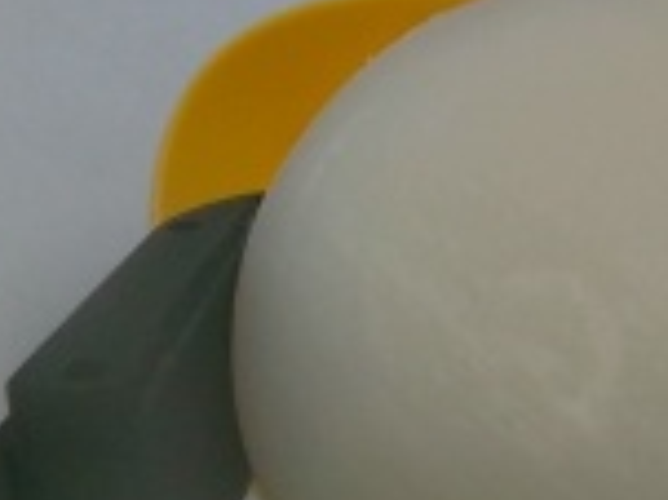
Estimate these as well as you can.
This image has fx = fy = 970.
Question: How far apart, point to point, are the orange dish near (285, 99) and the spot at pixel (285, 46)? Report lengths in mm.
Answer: approximately 7 millimetres

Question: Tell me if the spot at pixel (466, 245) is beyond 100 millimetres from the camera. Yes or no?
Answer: no

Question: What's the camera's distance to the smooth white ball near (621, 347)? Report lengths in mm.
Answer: approximately 67 millimetres

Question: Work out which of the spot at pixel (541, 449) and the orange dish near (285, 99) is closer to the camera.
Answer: the spot at pixel (541, 449)

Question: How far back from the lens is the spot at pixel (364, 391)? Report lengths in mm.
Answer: approximately 72 millimetres

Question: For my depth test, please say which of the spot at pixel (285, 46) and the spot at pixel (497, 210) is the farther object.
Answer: the spot at pixel (285, 46)

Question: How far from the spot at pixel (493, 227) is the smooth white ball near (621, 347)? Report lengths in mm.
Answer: approximately 13 millimetres

